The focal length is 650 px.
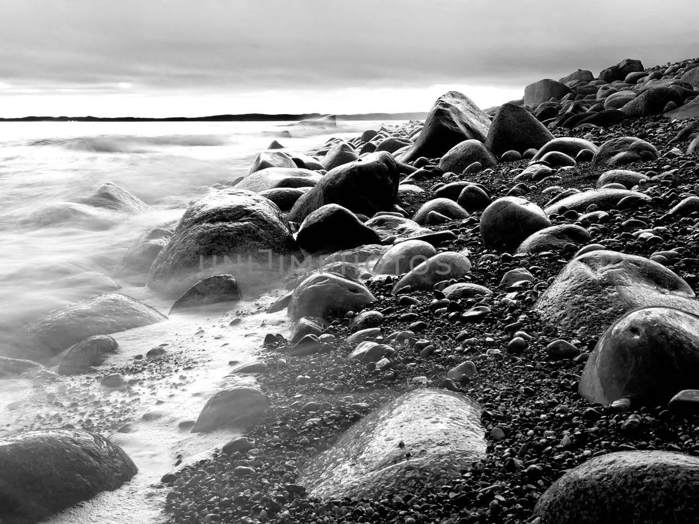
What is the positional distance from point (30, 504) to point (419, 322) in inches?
69.3

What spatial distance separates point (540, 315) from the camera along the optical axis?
2.92 metres

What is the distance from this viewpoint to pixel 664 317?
7.32ft

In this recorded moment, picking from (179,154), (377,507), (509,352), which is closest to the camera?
(377,507)

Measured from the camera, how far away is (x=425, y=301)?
3372 millimetres

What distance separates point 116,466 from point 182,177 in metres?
9.21

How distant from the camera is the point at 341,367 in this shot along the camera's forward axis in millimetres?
2839

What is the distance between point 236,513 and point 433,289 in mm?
1826

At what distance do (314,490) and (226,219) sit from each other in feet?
9.83

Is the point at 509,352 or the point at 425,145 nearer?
the point at 509,352

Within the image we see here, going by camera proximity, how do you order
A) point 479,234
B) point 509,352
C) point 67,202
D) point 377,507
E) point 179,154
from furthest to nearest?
point 179,154, point 67,202, point 479,234, point 509,352, point 377,507

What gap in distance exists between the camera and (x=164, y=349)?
3.38 m

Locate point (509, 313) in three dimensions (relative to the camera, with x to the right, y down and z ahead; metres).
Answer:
(0.73, 0.23, 3.02)

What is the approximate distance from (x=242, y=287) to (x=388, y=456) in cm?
241

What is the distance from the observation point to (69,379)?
3102mm

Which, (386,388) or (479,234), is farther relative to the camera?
(479,234)

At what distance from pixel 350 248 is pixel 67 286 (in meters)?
2.18

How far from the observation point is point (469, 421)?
223 cm

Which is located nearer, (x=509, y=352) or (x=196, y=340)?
(x=509, y=352)

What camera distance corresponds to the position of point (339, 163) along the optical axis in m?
7.90

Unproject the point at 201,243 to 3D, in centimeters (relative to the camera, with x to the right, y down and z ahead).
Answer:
(-105, -13, 460)

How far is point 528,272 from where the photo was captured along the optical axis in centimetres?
340

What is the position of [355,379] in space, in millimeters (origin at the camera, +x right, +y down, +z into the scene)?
(25, 489, 2720)
